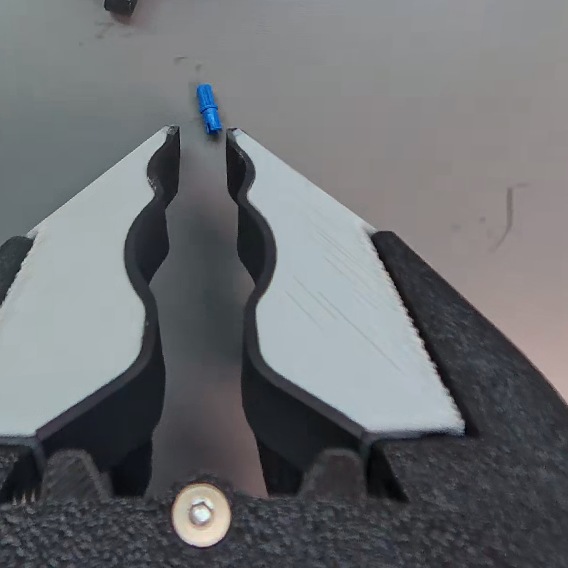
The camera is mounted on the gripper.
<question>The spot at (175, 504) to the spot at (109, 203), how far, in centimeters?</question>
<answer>About 6.1 centimeters.</answer>
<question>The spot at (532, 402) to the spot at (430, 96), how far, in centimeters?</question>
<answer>About 11.4 centimeters.</answer>
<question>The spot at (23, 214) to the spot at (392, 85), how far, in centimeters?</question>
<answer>About 12.2 centimeters.</answer>
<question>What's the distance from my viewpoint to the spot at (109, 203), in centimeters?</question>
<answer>Around 9.8 centimeters.</answer>
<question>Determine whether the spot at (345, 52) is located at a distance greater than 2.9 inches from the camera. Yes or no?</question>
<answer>yes</answer>
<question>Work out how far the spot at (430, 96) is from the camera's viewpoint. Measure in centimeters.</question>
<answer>I'd estimate 16.2 centimeters.</answer>
